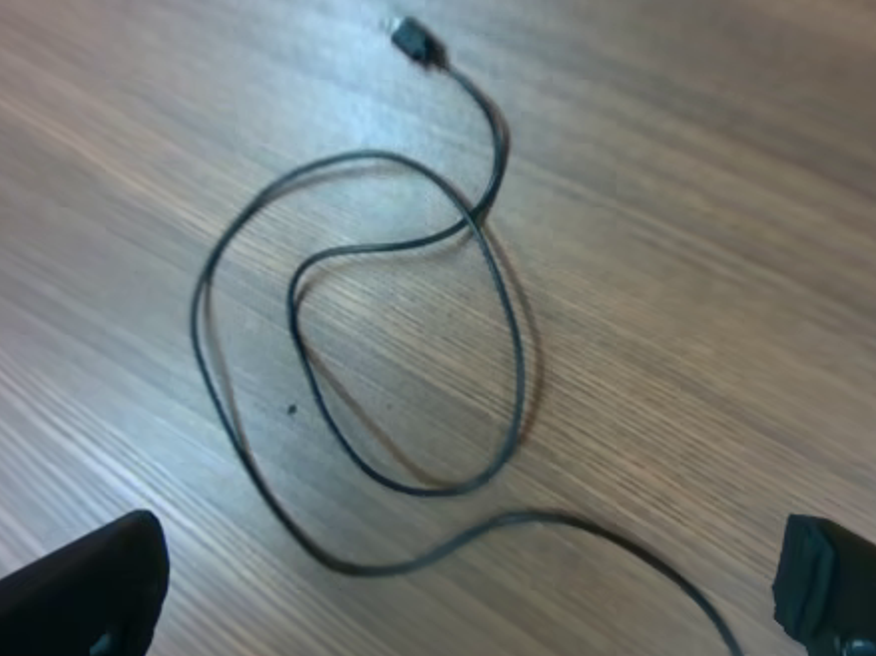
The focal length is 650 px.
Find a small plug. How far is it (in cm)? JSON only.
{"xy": [416, 40], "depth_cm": 29.7}
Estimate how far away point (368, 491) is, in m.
0.314
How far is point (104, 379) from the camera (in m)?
0.358
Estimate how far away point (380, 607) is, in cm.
31.3
